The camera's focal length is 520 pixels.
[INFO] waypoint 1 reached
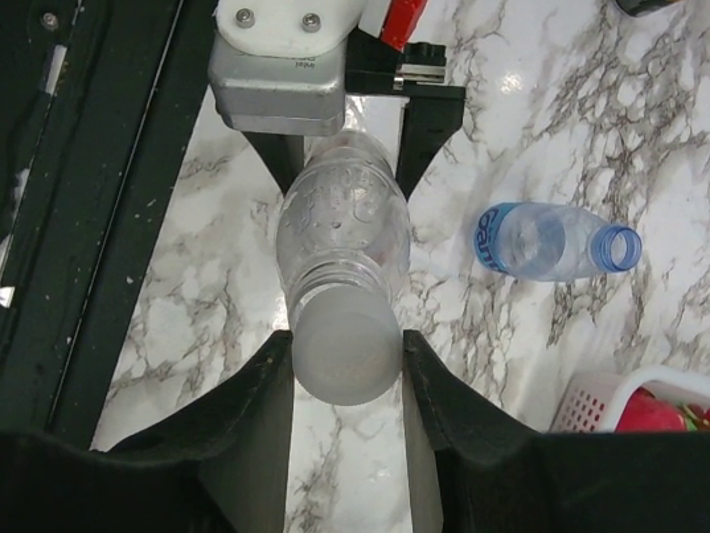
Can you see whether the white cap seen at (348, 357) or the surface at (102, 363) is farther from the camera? surface at (102, 363)
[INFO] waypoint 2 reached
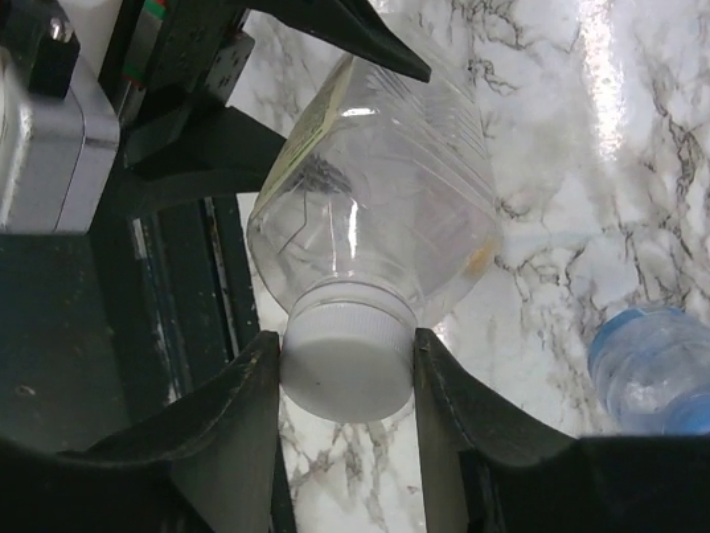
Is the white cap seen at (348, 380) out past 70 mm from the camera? Yes.
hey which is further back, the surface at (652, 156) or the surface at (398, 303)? surface at (652, 156)
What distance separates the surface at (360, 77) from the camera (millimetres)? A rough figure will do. 207
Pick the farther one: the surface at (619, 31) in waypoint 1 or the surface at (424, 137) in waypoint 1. surface at (619, 31) in waypoint 1
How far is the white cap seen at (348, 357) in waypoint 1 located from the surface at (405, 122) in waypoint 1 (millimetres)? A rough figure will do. 132
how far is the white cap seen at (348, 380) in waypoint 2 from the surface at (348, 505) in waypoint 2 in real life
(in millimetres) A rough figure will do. 314
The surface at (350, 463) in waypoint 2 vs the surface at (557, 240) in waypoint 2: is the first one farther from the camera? Yes.
